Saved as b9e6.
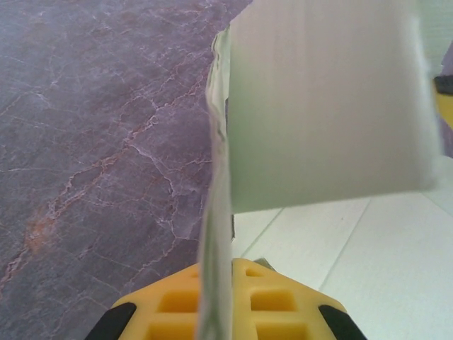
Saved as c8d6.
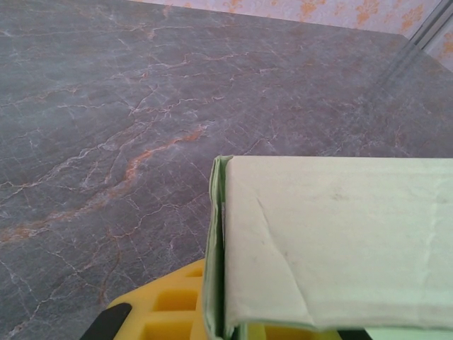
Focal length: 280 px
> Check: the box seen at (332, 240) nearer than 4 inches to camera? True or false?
True
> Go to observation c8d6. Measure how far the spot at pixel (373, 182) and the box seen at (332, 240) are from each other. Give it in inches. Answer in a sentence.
A string stretched from the spot at pixel (373, 182) to the box seen at (332, 240) would measure 0.7 inches.
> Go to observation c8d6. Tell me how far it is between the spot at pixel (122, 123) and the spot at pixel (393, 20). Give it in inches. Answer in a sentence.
A string stretched from the spot at pixel (122, 123) to the spot at pixel (393, 20) would measure 24.9 inches.
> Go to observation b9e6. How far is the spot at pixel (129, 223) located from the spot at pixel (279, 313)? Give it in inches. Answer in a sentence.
The actual distance between the spot at pixel (129, 223) and the spot at pixel (279, 313) is close to 3.6 inches.
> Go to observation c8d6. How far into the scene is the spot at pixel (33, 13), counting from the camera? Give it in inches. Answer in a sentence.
Relative to the camera, the spot at pixel (33, 13) sits at a depth of 11.3 inches.
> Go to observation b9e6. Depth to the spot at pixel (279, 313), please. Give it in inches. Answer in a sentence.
The spot at pixel (279, 313) sits 2.4 inches from the camera.
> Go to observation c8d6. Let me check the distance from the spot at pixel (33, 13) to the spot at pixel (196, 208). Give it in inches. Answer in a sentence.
The vector from the spot at pixel (33, 13) to the spot at pixel (196, 208) has a length of 10.8 inches.
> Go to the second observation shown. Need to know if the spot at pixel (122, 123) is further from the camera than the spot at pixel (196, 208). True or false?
True
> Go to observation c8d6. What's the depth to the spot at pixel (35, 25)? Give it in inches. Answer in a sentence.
The spot at pixel (35, 25) sits 10.8 inches from the camera.
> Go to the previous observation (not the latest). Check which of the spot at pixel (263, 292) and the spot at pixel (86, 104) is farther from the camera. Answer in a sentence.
Between the spot at pixel (86, 104) and the spot at pixel (263, 292), the one that lies farther from the camera is the spot at pixel (86, 104).
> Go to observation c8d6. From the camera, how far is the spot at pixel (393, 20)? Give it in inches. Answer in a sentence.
Looking through the camera, the spot at pixel (393, 20) is about 23.0 inches away.
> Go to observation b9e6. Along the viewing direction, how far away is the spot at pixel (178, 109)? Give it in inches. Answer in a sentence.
The spot at pixel (178, 109) is at a depth of 7.2 inches.
